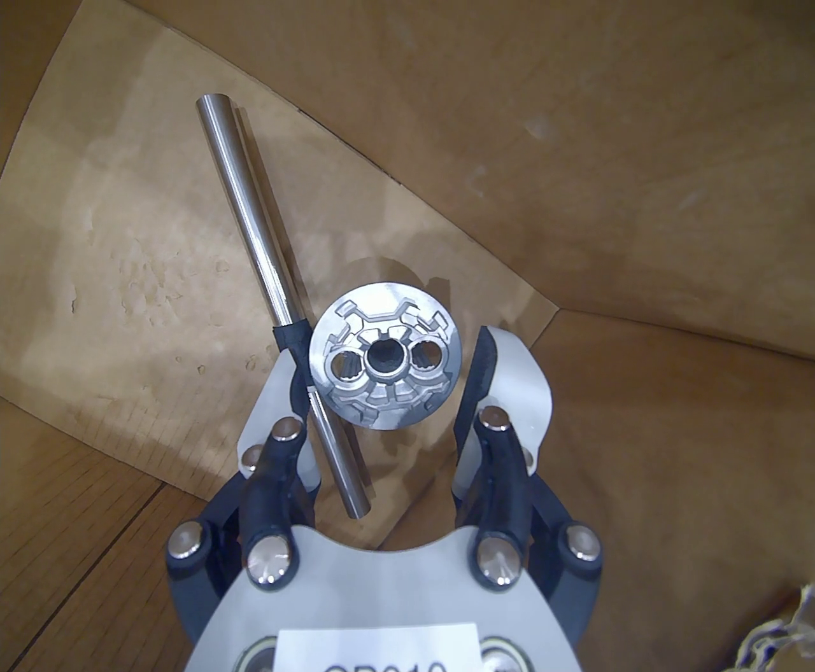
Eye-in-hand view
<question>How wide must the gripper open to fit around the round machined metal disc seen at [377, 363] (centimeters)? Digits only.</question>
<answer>5.7</answer>
